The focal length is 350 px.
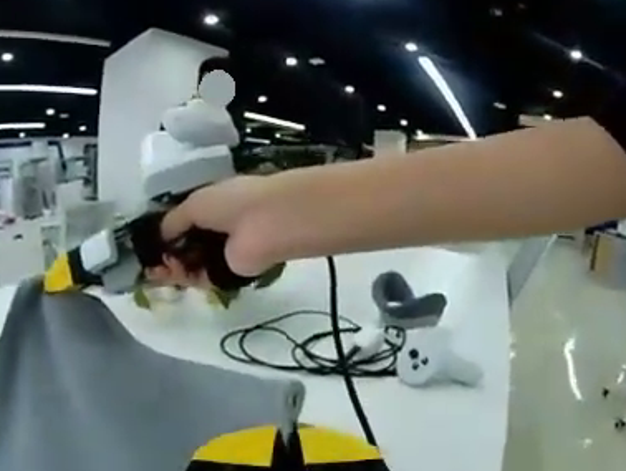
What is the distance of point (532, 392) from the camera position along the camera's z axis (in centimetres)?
170.9

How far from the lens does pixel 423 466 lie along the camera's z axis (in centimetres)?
29.7

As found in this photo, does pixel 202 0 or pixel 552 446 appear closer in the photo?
pixel 552 446

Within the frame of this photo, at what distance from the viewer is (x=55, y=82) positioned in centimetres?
378.2

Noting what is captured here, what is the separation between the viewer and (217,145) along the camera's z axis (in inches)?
10.05

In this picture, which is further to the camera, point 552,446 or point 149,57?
point 149,57

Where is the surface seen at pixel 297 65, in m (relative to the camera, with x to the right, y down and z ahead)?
(-0.200, -2.344, 4.443)

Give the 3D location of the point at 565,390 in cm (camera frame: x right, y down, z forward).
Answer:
(164.6, 94.6, 166.0)

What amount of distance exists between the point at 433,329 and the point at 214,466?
0.630 meters

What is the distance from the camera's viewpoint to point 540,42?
317.6cm

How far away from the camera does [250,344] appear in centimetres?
57.9

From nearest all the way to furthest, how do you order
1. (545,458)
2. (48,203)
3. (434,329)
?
1. (434,329)
2. (545,458)
3. (48,203)

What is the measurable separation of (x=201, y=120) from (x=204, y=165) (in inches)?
1.42

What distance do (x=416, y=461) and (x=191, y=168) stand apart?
0.356 meters

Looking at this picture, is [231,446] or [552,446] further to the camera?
[552,446]

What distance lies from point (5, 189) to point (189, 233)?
3.891 metres

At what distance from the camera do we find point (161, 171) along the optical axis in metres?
0.232

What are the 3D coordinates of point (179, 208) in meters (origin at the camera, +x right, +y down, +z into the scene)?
(-0.092, -0.020, 0.231)

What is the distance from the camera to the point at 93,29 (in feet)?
9.304

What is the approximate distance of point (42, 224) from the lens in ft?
6.881

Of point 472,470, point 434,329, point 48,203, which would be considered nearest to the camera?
point 472,470

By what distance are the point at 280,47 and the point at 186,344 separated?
4.274 metres

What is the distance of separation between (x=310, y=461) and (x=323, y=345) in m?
0.522
